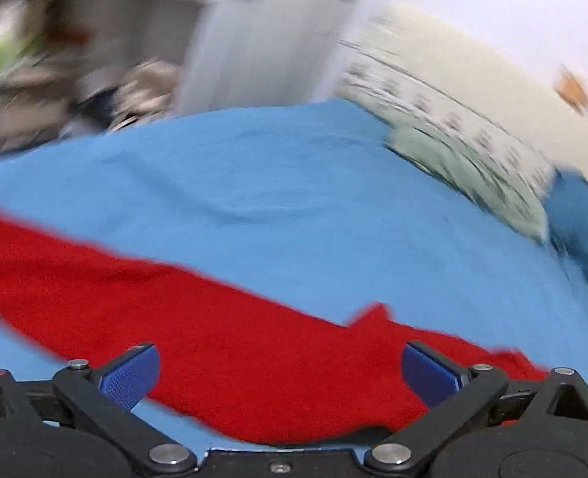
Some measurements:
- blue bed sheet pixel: <264, 172>
